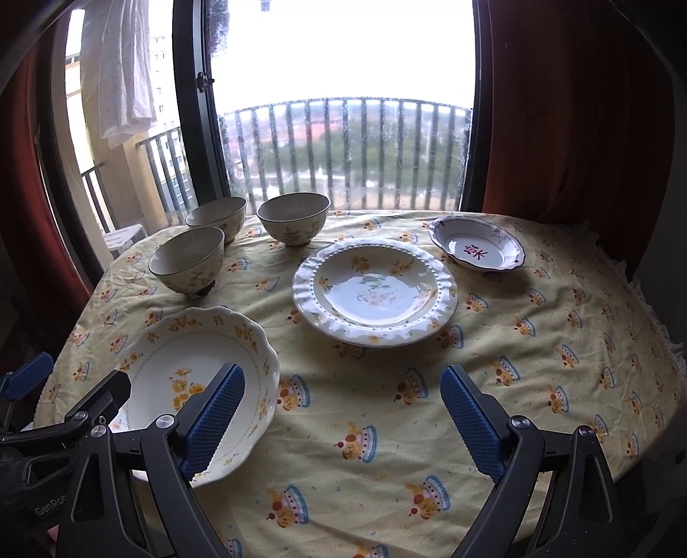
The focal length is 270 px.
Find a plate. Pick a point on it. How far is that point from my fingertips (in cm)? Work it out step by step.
Where the fingertips would meet: pixel (343, 367), depth ≈ 12.9 cm
Plate: pixel (363, 291), depth ≈ 35.2 cm
Forward = object depth − fingertip depth = 35.2 − 12.9 = 22.3 cm
Right of the fingertips ≈ 2.9 cm
Down from the fingertips ≈ -4.0 cm
Total distance = √(forward² + right² + down²) = √(22.3² + 2.9² + (-4.0)²) = 22.8 cm
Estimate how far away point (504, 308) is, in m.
0.32
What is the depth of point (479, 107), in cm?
50.1
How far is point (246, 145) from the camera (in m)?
0.63
